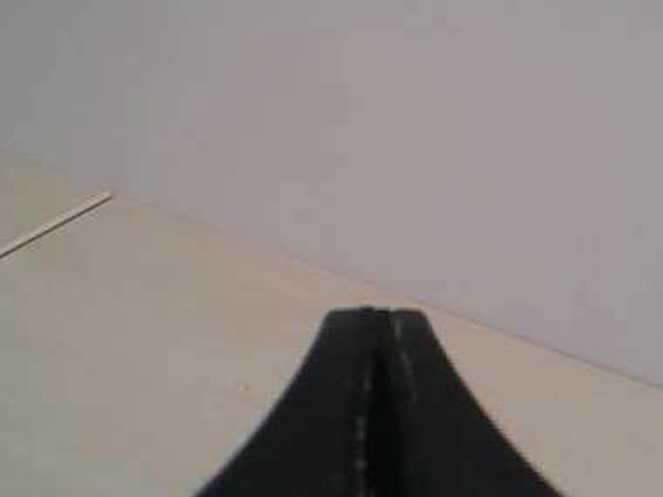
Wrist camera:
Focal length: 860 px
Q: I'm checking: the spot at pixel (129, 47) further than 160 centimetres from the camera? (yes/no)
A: no
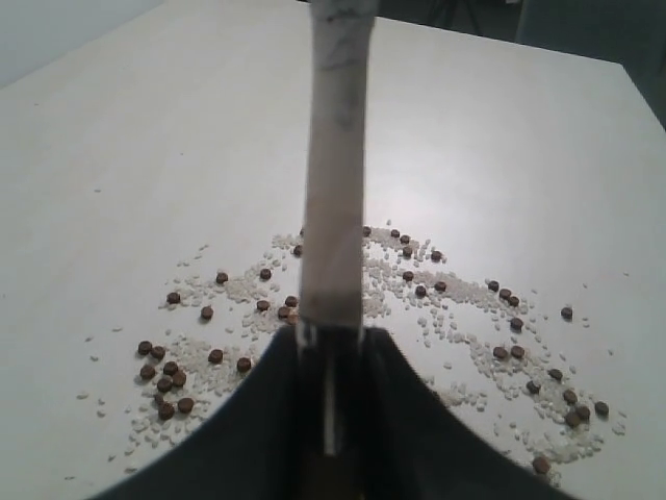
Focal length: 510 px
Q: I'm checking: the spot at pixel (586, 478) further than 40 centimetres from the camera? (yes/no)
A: no
